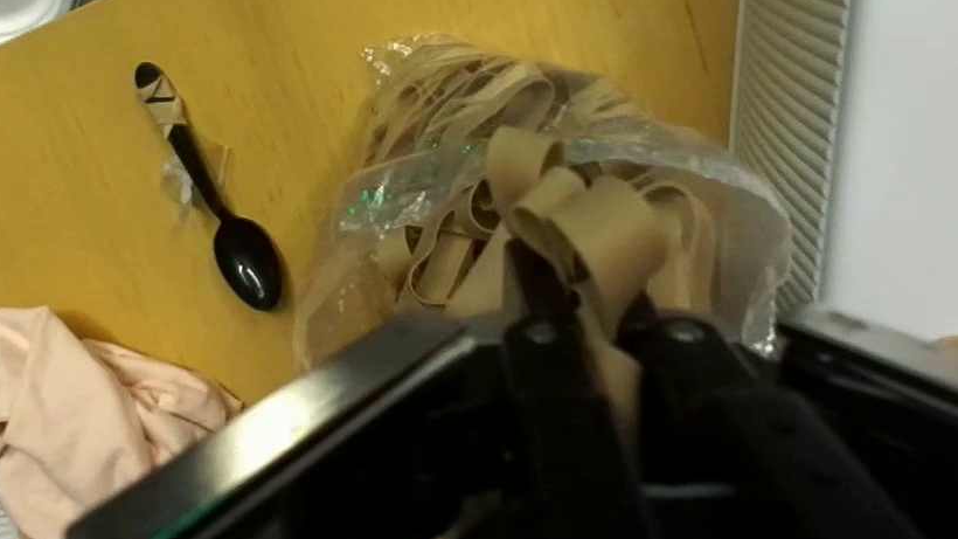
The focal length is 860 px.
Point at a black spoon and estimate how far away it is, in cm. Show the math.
Pixel: (248, 258)
Endpoints: (150, 63), (272, 308)
Size in the image = √((272 − 150)² + (308 − 63)²) = 274 px
Real size ≈ 15.5 cm
Depth = focal length × real size ÷ size in the image = 860 × 15.5 ÷ 274 = 48.6 cm
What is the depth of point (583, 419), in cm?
10.3
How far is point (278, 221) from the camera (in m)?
0.497
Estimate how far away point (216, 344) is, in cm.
53.4
